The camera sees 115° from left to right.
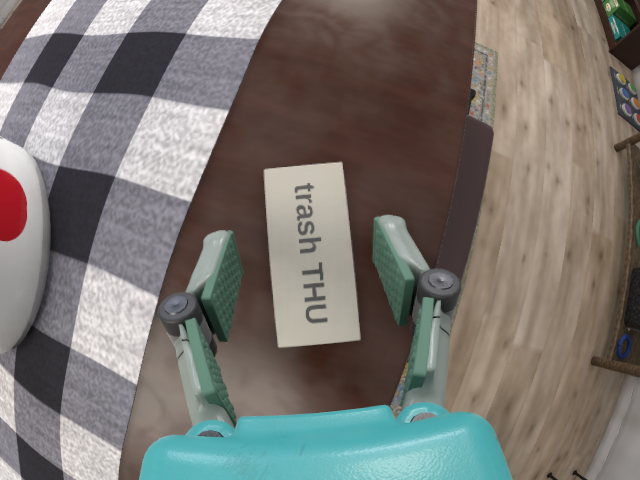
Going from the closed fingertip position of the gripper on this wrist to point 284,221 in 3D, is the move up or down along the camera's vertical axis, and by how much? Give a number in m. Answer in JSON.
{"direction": "up", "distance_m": 0.019}

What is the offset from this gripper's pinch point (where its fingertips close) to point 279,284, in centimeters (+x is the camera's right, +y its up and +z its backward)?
(-1.6, -1.5, -3.3)

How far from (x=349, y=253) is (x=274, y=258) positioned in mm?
41

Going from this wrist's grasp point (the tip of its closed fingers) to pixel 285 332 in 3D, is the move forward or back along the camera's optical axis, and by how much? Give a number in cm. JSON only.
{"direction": "forward", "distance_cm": 3.0}

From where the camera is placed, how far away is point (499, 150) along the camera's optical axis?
1163 millimetres

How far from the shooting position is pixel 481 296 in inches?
42.96

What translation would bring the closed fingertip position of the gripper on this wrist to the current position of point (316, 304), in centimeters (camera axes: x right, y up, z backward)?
(0.4, -2.6, -3.2)

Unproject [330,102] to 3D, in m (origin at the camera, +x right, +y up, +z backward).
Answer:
(0.007, 0.085, -0.184)

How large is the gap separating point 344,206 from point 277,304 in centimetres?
6.5

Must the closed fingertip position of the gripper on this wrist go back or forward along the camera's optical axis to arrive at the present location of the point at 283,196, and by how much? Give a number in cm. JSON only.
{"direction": "forward", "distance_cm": 3.9}

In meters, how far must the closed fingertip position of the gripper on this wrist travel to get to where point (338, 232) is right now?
0.04

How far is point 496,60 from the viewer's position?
1.22 meters

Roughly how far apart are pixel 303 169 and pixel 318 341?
0.10 m

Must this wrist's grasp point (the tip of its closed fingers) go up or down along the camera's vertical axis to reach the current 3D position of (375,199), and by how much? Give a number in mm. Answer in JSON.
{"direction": "up", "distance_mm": 31}

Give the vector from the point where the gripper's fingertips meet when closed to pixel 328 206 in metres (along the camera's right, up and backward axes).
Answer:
(0.010, 0.027, -0.038)

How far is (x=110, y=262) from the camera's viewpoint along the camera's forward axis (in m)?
0.17

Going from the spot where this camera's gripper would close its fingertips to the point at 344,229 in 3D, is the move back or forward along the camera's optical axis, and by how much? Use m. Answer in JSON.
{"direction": "forward", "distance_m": 0.037}

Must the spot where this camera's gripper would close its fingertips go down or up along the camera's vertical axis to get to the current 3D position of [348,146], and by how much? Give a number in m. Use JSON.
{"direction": "up", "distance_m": 0.063}

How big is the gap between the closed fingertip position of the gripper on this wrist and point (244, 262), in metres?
0.05

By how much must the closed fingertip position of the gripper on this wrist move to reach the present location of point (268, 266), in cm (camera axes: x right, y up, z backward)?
(-2.2, -0.6, -3.6)
